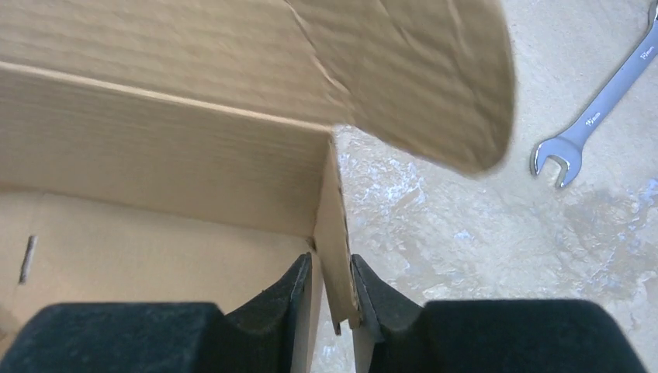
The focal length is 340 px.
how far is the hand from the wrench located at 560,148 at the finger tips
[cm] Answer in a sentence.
The wrench located at 560,148 is located 18 centimeters from the end effector's fingertips.
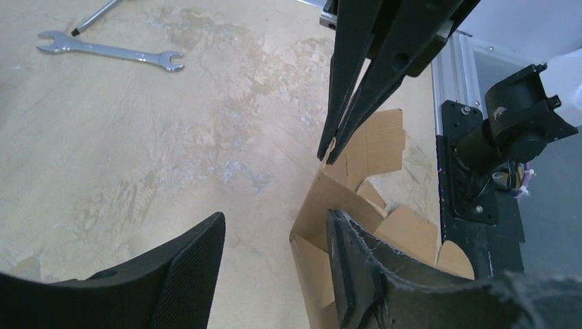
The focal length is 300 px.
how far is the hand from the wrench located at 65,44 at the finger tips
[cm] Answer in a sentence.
The wrench located at 65,44 is located 40 centimeters from the end effector's fingertips.
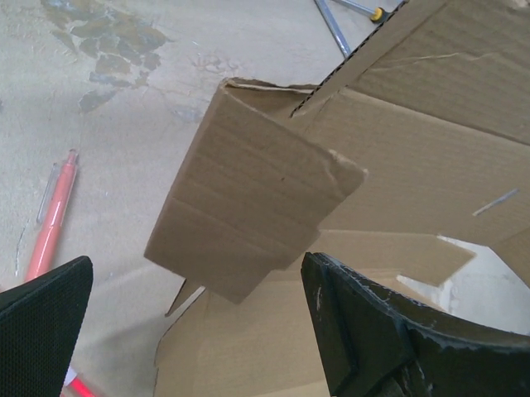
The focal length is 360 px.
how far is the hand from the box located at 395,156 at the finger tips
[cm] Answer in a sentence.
The box located at 395,156 is located 10 centimeters from the end effector's fingertips.
